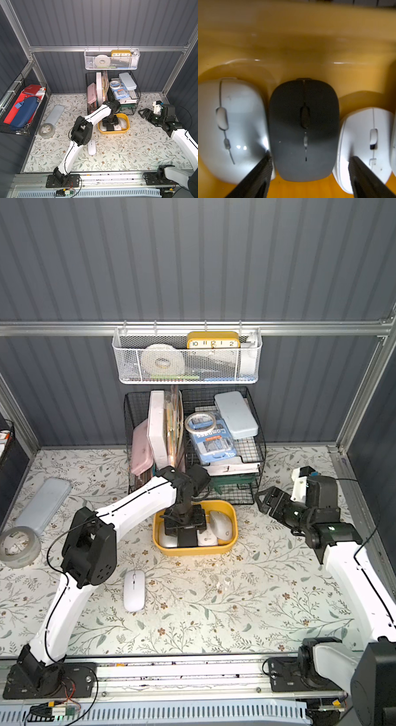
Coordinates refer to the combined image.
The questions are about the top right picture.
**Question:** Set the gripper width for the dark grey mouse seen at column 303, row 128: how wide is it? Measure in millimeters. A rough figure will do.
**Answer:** Approx. 53 mm.

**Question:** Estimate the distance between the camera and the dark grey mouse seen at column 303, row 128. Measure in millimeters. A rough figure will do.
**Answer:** Approx. 79 mm.

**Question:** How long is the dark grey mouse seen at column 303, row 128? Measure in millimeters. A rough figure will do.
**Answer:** Approx. 89 mm.

